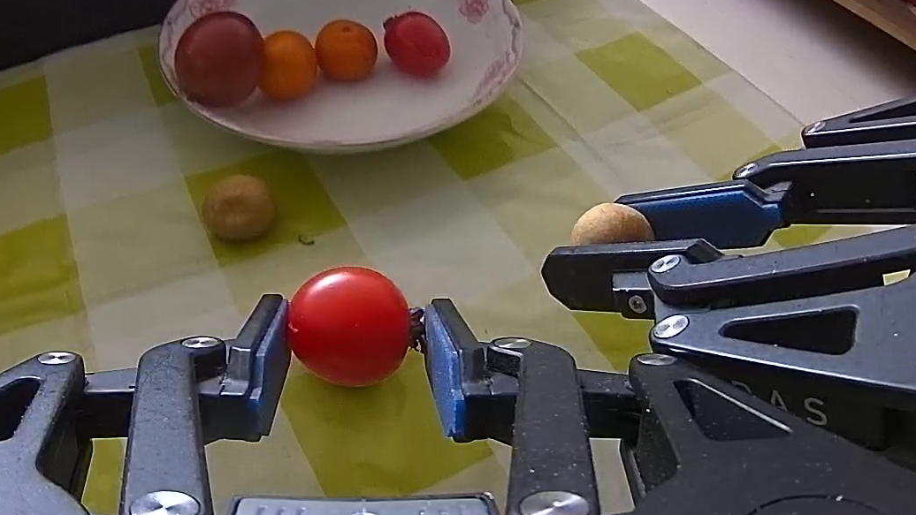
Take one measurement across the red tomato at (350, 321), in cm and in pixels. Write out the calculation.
Actual size ≈ 2.7 cm
Edge pixels: (350, 267), (350, 387)
Apparent size = 387 - 267 = 120 px
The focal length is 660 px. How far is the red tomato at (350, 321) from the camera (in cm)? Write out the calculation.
Depth = focal length × actual size / apparent size = 660 × 2.7 / 120 = 14.9 cm
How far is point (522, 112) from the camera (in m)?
0.328
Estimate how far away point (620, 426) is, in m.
0.093
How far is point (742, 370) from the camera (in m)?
0.093
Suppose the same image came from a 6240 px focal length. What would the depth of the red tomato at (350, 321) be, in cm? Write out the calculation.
Depth = focal length × actual size / apparent size = 6240 × 2.7 / 120 = 140.4 cm
